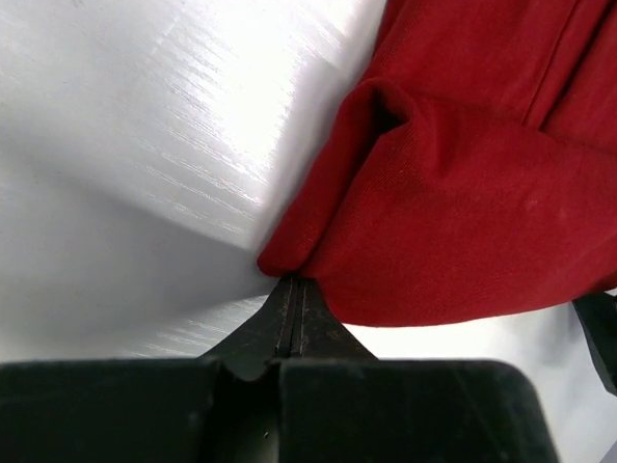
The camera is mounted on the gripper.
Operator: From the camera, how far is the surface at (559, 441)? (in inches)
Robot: About 17.1 inches.
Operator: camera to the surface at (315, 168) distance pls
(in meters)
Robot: About 0.132 meters.
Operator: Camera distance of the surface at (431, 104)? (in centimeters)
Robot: About 13.9 centimeters.
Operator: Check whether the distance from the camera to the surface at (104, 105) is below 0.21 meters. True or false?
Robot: True.
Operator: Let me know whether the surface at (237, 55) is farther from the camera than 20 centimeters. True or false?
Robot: False.
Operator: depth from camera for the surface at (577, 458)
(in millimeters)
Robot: About 513 millimeters.
